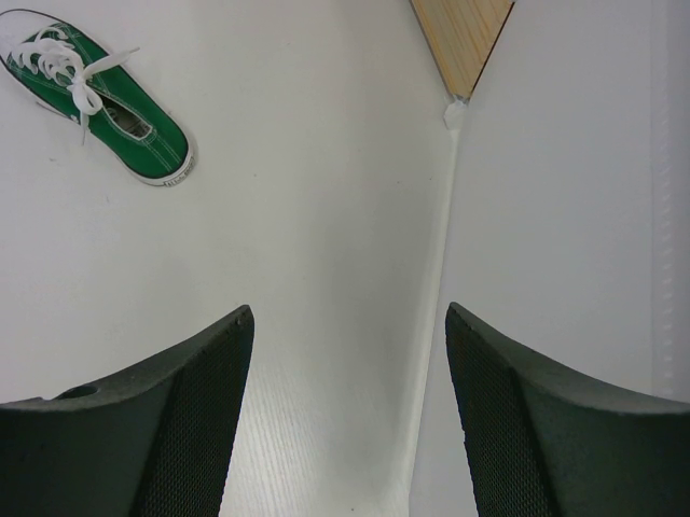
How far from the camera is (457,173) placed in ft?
1.46

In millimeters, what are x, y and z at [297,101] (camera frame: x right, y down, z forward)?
(-59, -174, 463)

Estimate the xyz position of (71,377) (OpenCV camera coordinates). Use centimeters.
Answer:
(-25.6, 10.7, 38.3)

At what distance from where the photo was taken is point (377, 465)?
374mm

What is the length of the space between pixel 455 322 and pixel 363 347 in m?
0.28

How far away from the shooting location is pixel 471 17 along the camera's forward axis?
0.37 m

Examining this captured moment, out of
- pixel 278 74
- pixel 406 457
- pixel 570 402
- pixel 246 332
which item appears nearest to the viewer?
pixel 570 402

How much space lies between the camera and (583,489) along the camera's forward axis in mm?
63

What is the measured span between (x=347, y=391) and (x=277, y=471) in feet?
0.30

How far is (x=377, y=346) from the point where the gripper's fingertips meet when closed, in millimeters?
261

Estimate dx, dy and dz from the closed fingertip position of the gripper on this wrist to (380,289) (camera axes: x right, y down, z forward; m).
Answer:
(0.030, 0.010, 0.265)

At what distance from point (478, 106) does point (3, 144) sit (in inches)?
19.18

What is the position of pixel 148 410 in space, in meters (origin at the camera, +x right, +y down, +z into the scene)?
(-0.036, 0.026, 0.074)

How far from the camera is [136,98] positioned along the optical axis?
410mm

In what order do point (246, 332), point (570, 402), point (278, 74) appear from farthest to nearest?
point (278, 74) > point (246, 332) > point (570, 402)

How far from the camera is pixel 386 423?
0.38 m

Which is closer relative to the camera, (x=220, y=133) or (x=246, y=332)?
(x=246, y=332)

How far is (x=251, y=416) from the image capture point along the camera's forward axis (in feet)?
1.25

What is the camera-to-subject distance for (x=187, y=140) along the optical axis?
16.84 inches

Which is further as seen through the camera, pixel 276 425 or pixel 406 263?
pixel 406 263

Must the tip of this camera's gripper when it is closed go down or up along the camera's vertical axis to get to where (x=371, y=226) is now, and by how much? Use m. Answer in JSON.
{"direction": "up", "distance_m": 0.053}

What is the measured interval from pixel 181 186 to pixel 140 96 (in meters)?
0.10

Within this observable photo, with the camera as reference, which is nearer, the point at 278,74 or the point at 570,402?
the point at 570,402

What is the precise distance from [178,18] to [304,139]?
215mm

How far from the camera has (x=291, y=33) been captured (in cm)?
48.4

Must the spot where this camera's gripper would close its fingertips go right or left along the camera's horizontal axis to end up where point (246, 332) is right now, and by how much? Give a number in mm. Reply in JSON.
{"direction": "left", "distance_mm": 33}

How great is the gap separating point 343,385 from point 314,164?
0.23 metres
